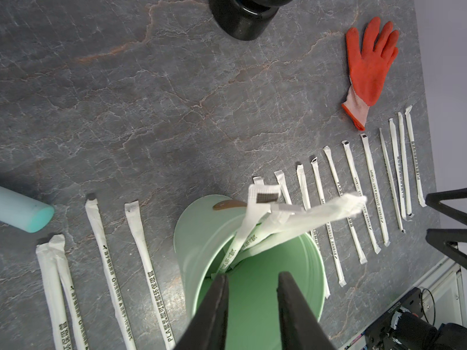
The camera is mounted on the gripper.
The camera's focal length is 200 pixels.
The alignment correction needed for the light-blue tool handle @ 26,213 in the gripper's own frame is 19.9cm to the left and 2.1cm down.
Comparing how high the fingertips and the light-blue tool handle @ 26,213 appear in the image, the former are lower.
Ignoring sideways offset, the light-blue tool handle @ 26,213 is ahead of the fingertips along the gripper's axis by 7.8cm.
